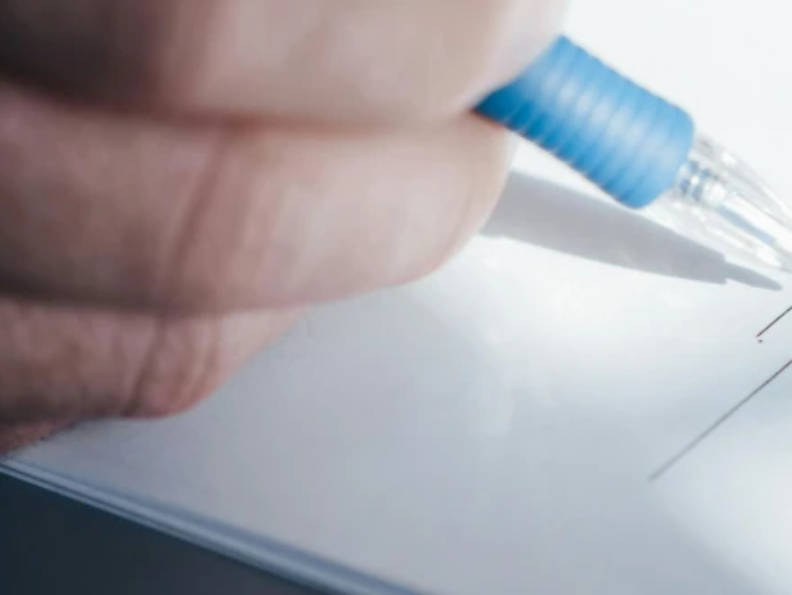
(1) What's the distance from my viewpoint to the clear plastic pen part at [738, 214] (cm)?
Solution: 19.4 centimeters.
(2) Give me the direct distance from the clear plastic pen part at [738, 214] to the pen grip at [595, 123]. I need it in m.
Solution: 0.019 meters.
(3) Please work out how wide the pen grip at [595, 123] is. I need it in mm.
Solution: 9 millimeters.
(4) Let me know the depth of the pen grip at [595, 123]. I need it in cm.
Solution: 18.4 centimeters.
